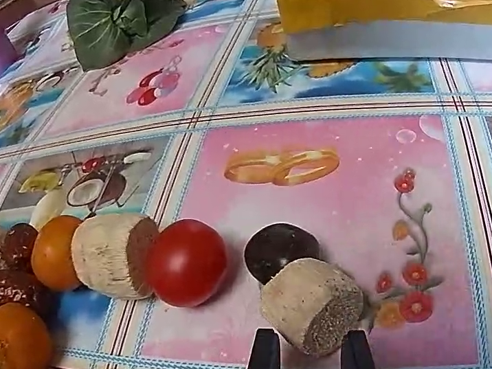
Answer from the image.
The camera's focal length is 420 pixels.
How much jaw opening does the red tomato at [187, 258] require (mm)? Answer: 28 millimetres
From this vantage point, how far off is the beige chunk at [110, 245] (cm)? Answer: 14.4 centimetres
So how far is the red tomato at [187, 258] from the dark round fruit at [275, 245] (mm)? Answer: 31 millimetres
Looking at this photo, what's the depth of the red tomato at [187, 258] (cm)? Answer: 14.2 centimetres
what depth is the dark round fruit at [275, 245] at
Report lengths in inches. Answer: 5.7 inches
